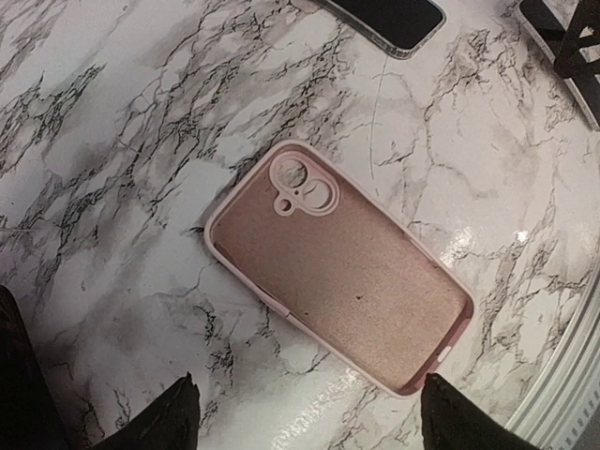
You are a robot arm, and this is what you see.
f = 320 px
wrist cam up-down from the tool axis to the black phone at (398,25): up 0.142 m
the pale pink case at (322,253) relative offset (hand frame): right 0.007 m, then up 0.006 m, then forward 0.086 m
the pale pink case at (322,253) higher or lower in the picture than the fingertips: higher
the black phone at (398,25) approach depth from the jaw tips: 0.164 m
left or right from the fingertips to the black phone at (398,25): right
